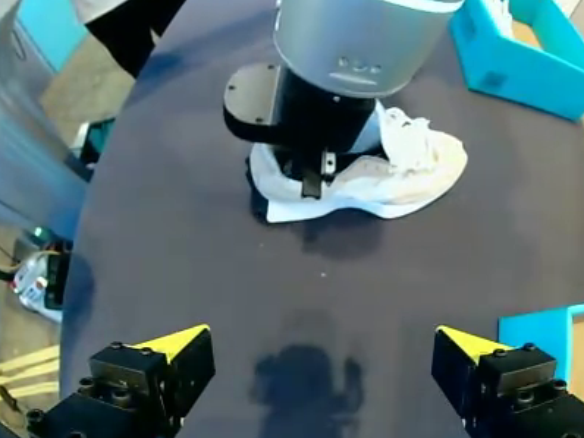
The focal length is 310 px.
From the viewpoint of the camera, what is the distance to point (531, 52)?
339 mm

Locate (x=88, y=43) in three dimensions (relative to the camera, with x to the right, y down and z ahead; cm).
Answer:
(-171.4, -141.9, 182.6)

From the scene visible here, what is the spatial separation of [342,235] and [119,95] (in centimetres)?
176.4

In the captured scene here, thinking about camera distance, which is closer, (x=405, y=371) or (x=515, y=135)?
(x=405, y=371)

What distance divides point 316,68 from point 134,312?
0.382m

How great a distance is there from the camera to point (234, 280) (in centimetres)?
38.3

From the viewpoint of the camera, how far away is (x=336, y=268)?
38.0cm

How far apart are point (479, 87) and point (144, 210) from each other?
606mm

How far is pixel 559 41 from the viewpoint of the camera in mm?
436

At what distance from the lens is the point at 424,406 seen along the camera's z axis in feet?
1.019

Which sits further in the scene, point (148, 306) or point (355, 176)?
point (148, 306)

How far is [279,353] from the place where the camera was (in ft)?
1.146

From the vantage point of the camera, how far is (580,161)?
40.8 centimetres

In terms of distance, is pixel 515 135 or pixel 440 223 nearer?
pixel 440 223

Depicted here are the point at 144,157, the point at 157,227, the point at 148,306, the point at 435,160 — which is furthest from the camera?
the point at 144,157

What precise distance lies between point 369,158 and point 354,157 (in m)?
0.016

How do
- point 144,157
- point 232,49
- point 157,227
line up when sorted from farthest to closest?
point 232,49 → point 144,157 → point 157,227

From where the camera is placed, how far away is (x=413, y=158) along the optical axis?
13.00 inches

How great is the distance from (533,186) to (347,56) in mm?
453

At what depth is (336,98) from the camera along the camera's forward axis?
19.5 centimetres

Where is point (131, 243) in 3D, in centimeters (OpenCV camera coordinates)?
(-23.5, 3.6, 40.8)

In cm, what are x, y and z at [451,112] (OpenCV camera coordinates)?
(26.6, -18.4, 45.3)

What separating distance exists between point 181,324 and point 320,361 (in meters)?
0.182
